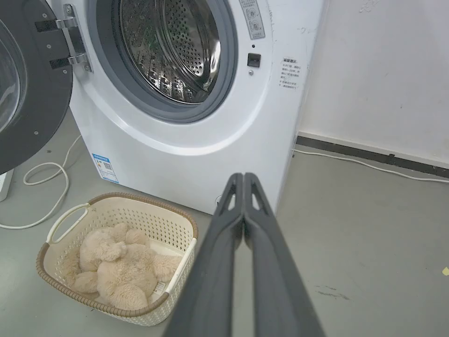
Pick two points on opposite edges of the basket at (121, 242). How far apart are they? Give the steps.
True size ≈ 25.3 cm
Edges: (94, 308), (141, 197)
Size in the image = √((141 − 94)² + (308 − 197)²) = 121 px
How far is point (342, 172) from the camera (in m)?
0.917
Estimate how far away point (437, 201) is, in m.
0.804
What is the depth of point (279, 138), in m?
0.449
